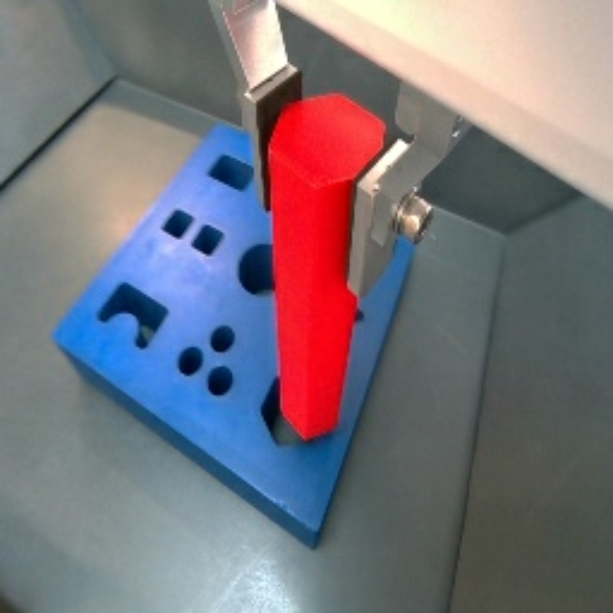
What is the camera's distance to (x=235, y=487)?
0.880 ft

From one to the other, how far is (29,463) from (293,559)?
0.702ft

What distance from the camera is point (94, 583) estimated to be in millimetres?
256

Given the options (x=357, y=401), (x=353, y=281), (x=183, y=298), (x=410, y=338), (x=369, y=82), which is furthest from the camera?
(x=369, y=82)

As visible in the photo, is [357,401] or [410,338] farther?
[410,338]

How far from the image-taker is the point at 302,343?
165 mm

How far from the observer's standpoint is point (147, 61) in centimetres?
48.9

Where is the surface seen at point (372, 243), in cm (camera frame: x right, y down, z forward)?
(2.4, -1.6, 12.3)

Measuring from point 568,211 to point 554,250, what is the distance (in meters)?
0.036

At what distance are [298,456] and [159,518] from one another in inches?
4.55

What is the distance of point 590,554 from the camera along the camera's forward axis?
0.205m

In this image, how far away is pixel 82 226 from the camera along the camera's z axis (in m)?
0.402

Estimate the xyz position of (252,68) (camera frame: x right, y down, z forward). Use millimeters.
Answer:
(-15, -59, 122)

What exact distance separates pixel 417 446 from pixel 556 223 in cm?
21.0

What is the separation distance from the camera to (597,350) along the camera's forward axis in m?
0.257

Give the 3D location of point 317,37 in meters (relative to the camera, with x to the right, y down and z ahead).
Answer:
(0.018, -0.207, 0.381)

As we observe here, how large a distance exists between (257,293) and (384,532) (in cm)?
19.2

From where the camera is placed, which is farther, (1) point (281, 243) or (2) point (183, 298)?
(2) point (183, 298)

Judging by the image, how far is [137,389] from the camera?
266 mm

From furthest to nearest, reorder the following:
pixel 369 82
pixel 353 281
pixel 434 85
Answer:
pixel 369 82 → pixel 353 281 → pixel 434 85

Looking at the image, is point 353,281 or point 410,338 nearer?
point 353,281

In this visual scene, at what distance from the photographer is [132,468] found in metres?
0.291

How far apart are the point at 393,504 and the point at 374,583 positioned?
4.4 cm
